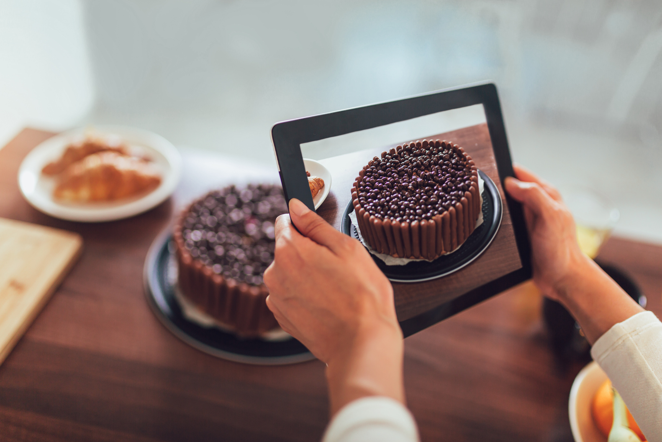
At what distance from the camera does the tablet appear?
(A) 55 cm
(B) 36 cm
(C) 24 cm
A
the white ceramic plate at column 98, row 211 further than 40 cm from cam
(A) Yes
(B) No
A
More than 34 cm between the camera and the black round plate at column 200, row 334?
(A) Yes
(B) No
A
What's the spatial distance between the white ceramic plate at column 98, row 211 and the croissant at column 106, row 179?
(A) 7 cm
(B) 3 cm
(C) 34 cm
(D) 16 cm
A
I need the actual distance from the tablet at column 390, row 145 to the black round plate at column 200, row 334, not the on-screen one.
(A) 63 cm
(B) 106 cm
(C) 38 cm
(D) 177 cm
C
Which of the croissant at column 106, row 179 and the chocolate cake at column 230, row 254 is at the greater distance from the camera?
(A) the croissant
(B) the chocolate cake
A
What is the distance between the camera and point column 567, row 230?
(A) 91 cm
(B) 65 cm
B
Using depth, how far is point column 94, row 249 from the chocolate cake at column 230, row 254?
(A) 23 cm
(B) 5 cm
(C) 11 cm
A
